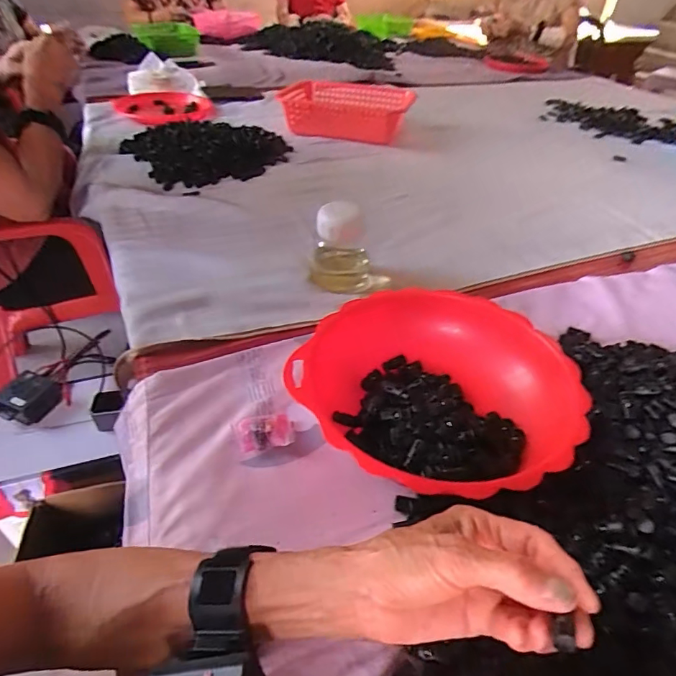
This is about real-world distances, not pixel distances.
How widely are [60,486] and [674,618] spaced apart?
2.659ft

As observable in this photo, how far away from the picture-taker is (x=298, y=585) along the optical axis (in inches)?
11.10

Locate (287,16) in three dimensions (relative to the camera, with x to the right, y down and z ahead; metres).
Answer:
(-0.247, -1.566, 2.316)

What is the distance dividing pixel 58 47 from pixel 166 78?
17.69 inches

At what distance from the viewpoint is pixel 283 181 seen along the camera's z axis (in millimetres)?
894

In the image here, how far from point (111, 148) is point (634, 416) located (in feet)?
3.31

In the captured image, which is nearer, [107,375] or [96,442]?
[96,442]

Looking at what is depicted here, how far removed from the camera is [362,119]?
106.8cm

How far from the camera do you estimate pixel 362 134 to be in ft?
3.46

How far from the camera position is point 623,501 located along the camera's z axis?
36.8 cm

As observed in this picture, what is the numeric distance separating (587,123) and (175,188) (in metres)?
1.07

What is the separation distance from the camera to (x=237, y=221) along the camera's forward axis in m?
0.76

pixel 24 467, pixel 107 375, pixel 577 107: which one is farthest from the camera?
pixel 577 107

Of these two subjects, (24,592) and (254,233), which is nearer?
(24,592)

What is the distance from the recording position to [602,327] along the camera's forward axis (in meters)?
0.59

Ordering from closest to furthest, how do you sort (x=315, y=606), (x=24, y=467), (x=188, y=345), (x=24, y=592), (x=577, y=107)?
(x=315, y=606) < (x=24, y=592) < (x=188, y=345) < (x=24, y=467) < (x=577, y=107)

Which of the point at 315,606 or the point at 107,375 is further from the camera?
the point at 107,375

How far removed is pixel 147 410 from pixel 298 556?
251 millimetres

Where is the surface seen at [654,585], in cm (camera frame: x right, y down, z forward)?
(20.5, 16.0, 30.8)

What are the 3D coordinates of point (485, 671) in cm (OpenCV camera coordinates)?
(9.3, 21.0, 29.9)

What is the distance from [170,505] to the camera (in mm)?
399

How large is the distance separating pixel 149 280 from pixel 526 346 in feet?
1.56

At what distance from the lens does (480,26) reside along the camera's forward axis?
191.9cm
